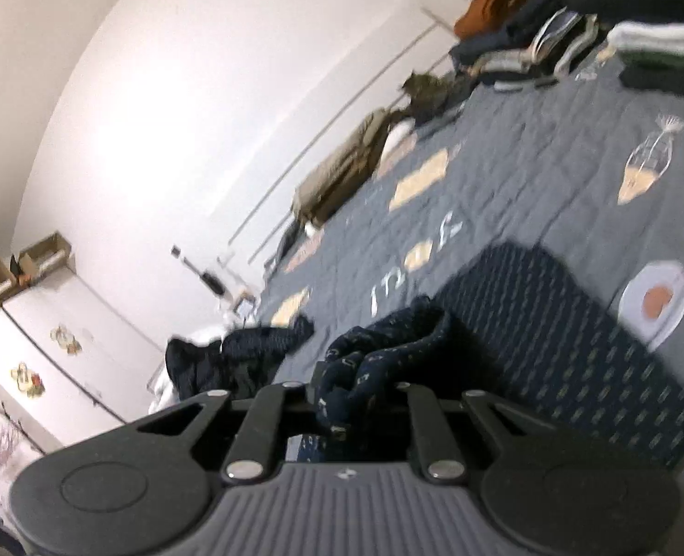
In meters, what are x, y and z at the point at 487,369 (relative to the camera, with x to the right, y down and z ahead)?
(0.106, 0.067, 0.228)

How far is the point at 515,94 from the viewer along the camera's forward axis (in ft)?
2.20

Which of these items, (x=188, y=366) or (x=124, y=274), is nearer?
(x=188, y=366)

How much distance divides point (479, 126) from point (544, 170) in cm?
43.4

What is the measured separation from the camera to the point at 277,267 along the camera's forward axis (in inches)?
68.86

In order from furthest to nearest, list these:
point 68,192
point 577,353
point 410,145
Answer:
point 68,192, point 410,145, point 577,353

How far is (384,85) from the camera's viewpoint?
5.127 ft

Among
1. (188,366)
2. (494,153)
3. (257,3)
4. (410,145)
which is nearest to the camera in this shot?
(494,153)

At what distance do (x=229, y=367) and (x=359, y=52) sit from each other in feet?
5.28

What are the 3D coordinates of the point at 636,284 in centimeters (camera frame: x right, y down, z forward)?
(21.9, 0.3, 18.5)

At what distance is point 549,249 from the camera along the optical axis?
0.982 ft

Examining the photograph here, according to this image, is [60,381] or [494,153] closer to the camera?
[494,153]

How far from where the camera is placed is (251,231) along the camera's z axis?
1927mm

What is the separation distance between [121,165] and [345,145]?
1.51 meters

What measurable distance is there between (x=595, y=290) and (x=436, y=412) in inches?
9.18

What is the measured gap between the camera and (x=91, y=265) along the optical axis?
2.12m

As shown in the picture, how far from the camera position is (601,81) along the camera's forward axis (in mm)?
362

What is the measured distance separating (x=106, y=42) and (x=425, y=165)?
2.21 m

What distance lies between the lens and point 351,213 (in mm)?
1229

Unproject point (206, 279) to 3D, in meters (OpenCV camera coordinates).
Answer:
(-0.878, 0.008, 2.117)

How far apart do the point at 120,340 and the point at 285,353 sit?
2120 mm

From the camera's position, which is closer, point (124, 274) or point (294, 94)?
point (294, 94)

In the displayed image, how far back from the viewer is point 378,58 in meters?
1.51
